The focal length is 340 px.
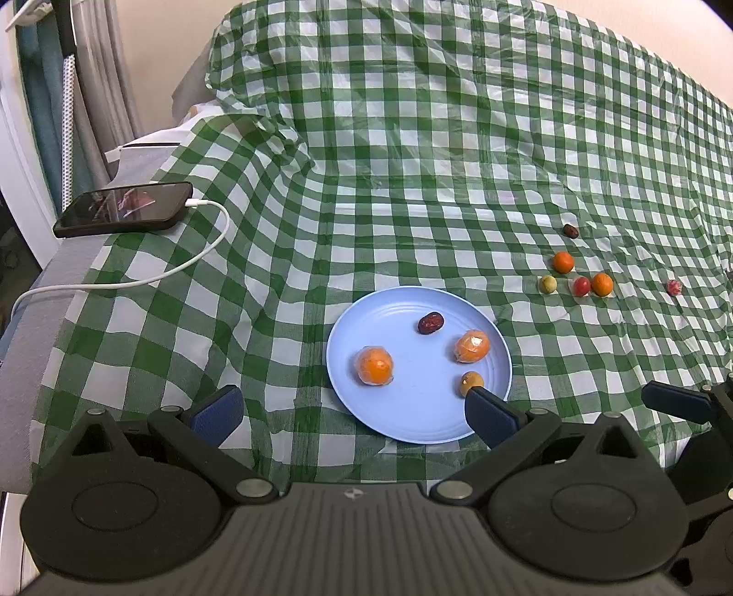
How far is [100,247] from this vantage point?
0.247 meters

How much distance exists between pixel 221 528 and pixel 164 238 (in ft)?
0.989

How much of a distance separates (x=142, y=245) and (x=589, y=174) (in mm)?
800

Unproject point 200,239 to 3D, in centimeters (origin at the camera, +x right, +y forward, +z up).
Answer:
(-15.9, 31.9, 6.7)

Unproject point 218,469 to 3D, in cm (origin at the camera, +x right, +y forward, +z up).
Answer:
(-3.0, 6.3, -3.6)

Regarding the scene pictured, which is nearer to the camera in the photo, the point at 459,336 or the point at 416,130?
the point at 459,336

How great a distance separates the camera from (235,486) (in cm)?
5.9

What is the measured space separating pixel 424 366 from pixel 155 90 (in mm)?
977

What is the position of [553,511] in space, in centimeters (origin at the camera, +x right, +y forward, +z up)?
(3.6, 4.6, -3.8)

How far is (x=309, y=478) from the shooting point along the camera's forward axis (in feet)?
0.885

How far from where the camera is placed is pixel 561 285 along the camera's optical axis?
451 mm

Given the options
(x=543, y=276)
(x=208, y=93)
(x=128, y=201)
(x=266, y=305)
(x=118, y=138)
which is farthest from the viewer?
(x=118, y=138)

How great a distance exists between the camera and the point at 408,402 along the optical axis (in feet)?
1.085

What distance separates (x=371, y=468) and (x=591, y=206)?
666 mm

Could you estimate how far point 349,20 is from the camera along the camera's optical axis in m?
0.470

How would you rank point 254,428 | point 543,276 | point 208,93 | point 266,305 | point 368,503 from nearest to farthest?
point 368,503 < point 254,428 < point 266,305 < point 543,276 < point 208,93

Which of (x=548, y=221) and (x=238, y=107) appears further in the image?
(x=548, y=221)

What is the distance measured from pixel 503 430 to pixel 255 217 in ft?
1.338

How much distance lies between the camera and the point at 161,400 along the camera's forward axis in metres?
0.196

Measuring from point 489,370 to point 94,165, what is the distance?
899 millimetres

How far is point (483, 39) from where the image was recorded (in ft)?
1.555

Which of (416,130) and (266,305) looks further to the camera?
(416,130)

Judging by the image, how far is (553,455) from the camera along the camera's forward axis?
79 millimetres
